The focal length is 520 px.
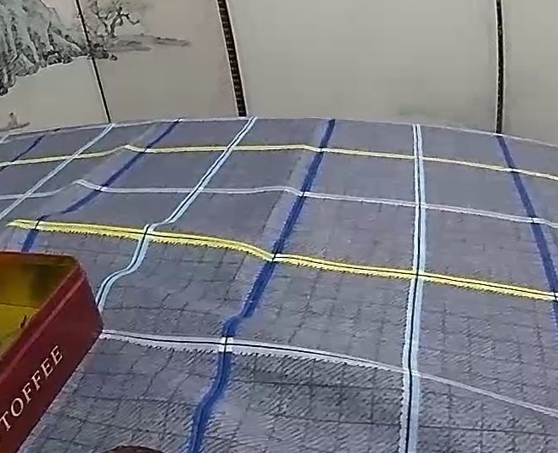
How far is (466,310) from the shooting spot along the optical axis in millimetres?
320

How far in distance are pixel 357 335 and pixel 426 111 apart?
28.69 inches

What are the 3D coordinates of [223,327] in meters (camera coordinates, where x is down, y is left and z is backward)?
(0.062, 0.034, -0.313)

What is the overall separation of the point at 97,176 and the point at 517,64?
731 millimetres

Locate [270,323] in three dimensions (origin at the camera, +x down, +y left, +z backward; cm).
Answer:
(5.9, 0.5, -31.6)

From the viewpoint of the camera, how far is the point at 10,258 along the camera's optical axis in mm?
320

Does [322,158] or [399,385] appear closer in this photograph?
[399,385]

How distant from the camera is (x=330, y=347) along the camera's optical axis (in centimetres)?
29.5

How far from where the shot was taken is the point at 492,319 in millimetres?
312

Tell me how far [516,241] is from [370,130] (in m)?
0.264

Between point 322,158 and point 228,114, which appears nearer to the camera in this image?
point 322,158

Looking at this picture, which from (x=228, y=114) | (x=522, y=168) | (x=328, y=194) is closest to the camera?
(x=328, y=194)

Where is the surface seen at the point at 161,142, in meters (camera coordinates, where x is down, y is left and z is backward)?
(-0.107, 0.140, -0.632)

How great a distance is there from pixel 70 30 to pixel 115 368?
1200mm

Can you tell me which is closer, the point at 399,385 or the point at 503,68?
the point at 399,385

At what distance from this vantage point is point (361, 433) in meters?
0.240

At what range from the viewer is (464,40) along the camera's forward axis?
0.845m

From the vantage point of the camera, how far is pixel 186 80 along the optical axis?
3.560 feet

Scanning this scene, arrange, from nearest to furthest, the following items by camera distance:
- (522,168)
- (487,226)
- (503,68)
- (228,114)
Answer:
(487,226)
(522,168)
(503,68)
(228,114)

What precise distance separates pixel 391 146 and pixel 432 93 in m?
0.412

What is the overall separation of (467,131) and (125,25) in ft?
2.738

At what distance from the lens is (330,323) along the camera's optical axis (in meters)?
0.314

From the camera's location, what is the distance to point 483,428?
9.34 inches
